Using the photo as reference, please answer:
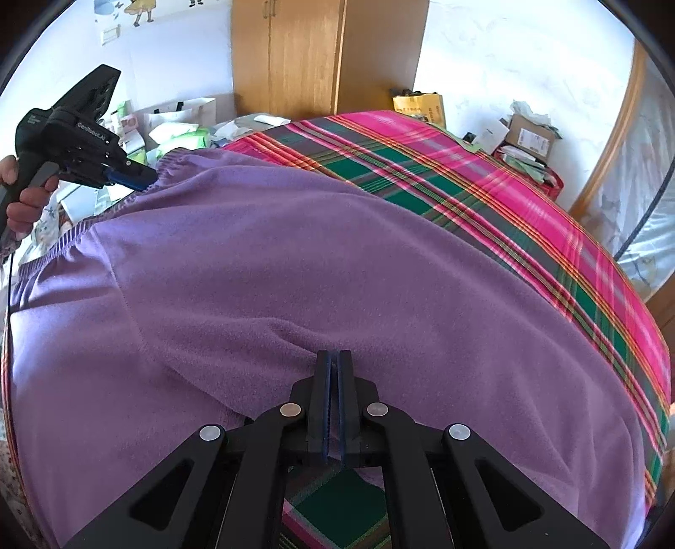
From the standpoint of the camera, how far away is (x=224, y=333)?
0.122 meters

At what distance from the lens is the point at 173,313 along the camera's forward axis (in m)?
0.127

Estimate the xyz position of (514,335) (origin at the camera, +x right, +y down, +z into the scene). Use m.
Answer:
(0.117, 0.030, 0.141)

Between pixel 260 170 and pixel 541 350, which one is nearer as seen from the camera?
pixel 541 350

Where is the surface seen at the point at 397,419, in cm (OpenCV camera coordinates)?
(1.8, 3.9, 7.0)

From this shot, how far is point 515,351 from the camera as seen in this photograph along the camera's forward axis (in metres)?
0.135

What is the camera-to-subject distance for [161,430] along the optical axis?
94mm

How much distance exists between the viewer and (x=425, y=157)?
0.982 feet

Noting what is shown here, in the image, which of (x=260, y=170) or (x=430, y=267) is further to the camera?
(x=260, y=170)

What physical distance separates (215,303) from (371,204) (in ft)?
0.442

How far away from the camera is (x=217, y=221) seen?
0.564ft

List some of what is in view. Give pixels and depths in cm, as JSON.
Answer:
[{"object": "purple garment", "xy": [295, 262], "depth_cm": 15.4}, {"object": "bed", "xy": [527, 202], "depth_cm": 27.2}]

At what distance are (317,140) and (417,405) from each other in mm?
313

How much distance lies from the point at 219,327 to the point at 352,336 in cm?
6.9

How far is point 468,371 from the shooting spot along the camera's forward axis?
0.414 ft

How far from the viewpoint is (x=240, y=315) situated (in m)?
0.133

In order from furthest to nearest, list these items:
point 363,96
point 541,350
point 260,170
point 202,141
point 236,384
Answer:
point 363,96, point 202,141, point 260,170, point 541,350, point 236,384

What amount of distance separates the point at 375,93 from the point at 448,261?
1090 millimetres
